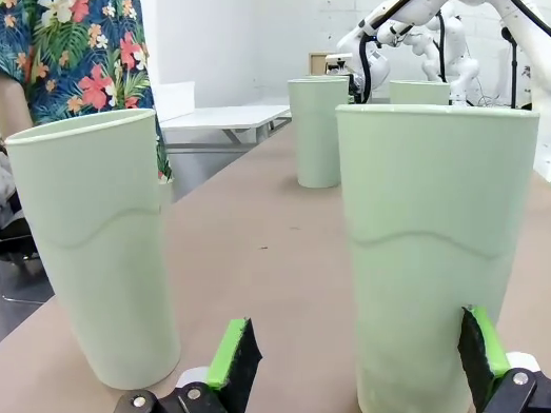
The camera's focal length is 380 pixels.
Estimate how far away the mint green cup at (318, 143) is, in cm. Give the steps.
Actual size ≈ 16.5 cm
Endpoints: (318, 76), (318, 188)
Size in pixels = 188 - 76 = 112 px
Depth = focal length * actual size / size in pixels = 380 * 16.5 / 112 = 56.0 cm
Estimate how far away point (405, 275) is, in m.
0.13
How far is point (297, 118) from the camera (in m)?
0.54
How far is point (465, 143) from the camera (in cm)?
10.3
